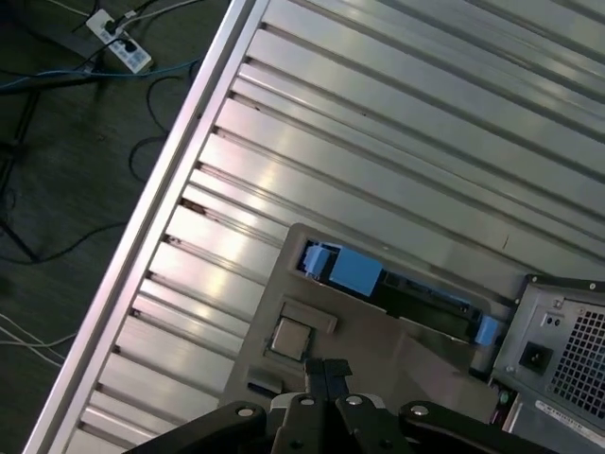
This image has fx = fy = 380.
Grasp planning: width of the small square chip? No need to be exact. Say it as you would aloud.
Three centimetres.

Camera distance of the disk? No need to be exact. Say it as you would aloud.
Twenty-two centimetres.

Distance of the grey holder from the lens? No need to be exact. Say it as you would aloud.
Thirty-seven centimetres.

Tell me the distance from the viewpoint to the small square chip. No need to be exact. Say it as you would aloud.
Thirty-six centimetres.

